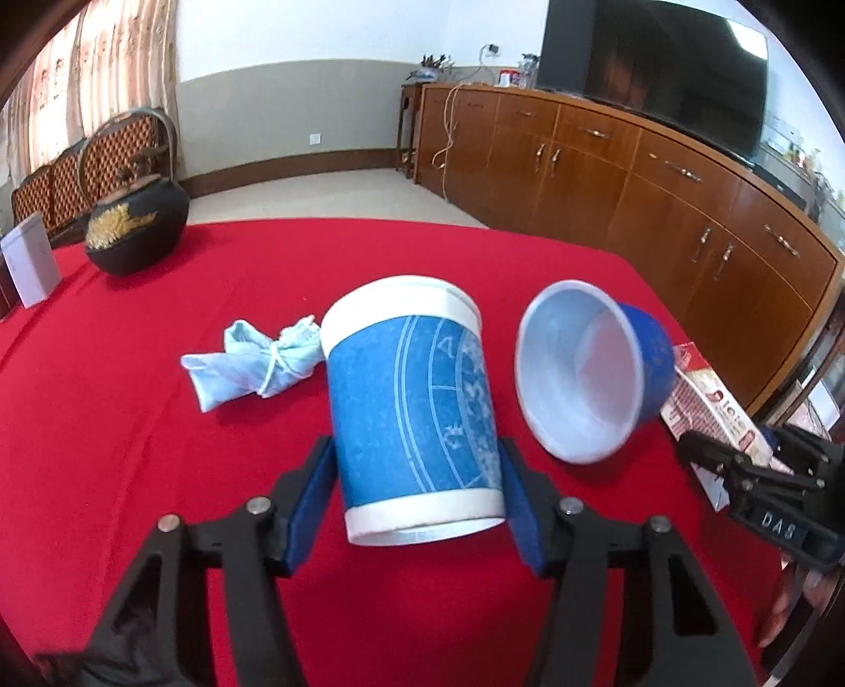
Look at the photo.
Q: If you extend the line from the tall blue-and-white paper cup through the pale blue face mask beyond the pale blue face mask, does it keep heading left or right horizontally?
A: left
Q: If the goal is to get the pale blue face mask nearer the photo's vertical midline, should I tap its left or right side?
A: left
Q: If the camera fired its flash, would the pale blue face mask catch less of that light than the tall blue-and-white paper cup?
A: yes
